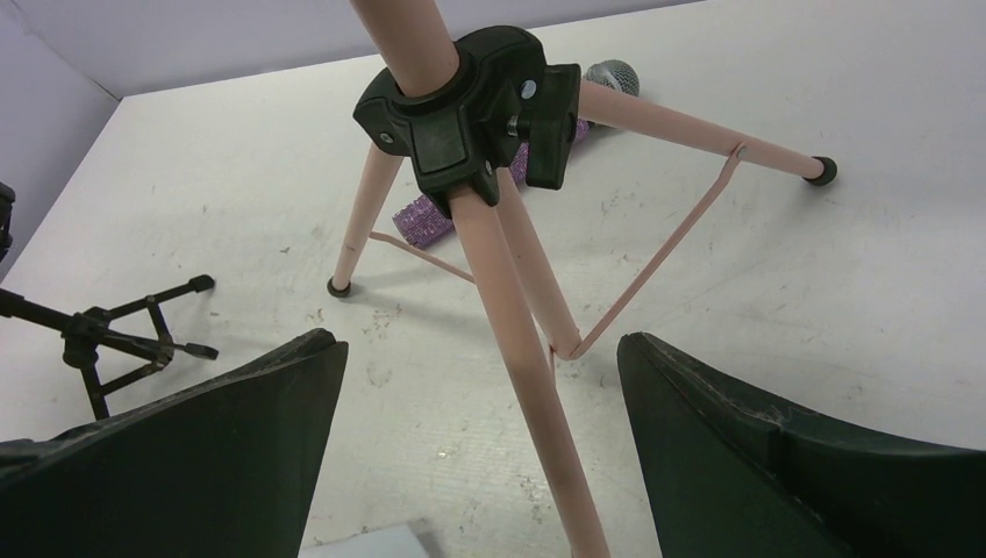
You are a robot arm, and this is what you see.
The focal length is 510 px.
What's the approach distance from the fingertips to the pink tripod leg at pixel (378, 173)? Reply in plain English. The along-axis distance from the fingertips to the pink tripod leg at pixel (378, 173) works out to 0.097 meters.
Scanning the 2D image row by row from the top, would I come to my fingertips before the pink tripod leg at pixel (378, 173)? No.
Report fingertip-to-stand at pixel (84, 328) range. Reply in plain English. Right now, the stand at pixel (84, 328) is 0.396 meters from the gripper tips.
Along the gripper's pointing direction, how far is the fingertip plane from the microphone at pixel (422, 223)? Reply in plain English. To be level with the microphone at pixel (422, 223), the gripper must still advance 0.225 meters.
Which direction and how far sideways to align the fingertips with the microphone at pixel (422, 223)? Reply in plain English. Lining my fingers up with the microphone at pixel (422, 223) takes a sideways move of 0.052 meters left.
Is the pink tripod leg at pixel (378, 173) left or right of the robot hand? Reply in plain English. The pink tripod leg at pixel (378, 173) is positioned to the gripper's left.
